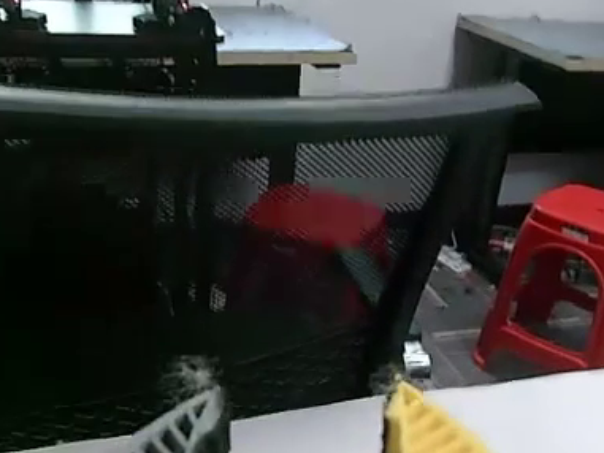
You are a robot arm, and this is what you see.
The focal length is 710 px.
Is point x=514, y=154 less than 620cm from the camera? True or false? true
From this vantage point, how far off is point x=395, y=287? In this image, the depth of point x=395, y=287 is roughly 67cm.
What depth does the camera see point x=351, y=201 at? The distance from the camera to point x=351, y=201 comes out to 56cm.
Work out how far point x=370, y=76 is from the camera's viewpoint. Seen from the camera, point x=370, y=76 lies at a depth of 251cm.
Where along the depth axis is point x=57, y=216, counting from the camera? The depth of point x=57, y=216 is 51cm.
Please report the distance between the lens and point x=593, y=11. In this image, the depth of point x=593, y=11 is roughly 260cm.
